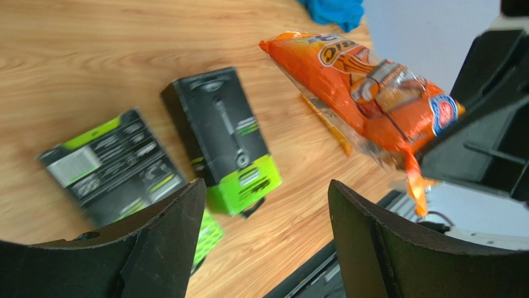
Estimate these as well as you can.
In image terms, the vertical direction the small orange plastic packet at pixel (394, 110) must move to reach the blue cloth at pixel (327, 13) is up.
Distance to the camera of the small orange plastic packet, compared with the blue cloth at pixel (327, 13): closer.
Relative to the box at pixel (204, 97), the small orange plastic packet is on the right in the image.
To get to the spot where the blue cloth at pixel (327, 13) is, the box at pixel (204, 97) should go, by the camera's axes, 213 mm right, 238 mm up and 254 mm forward.
